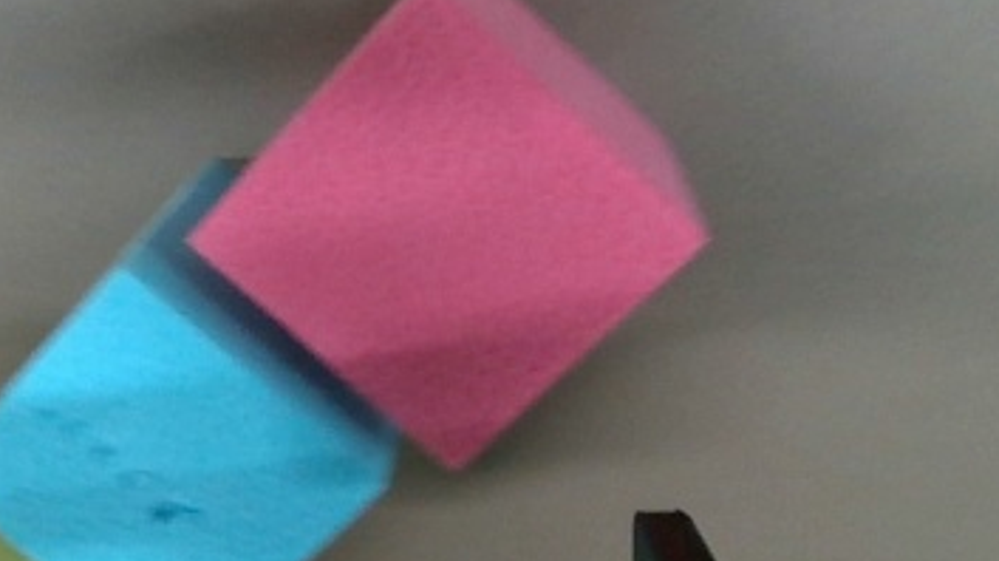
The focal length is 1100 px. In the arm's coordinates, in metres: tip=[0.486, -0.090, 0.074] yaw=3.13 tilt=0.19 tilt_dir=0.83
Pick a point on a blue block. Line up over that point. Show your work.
Blue block: at (174, 457)
Spot straight below the gripper: (336, 451)
Gap right in the picture ≈ -0.028 m
Gap up in the picture ≈ -0.002 m
Picture right, in the arm's axes = (cos(yaw), sin(yaw)) = (cos(3.13), sin(3.13)) = (-1.000, 0.012)
Picture up, in the arm's axes = (-sin(yaw), cos(yaw)) = (-0.012, -1.000)
Move = gap right · picture right + gap up · picture up = -0.028 · (-1.000, 0.012) + (-0.002) · (-0.012, -1.000) = (0.028, 0.002) m
New position = tip + move = (0.486, -0.090) + (0.028, 0.002) = (0.514, -0.088) m
Length of the move = √(0.028² + 0.002²) = 0.028 m
Lined up already (within 0.02 m)? 0.028 ≥ 0.02, so no
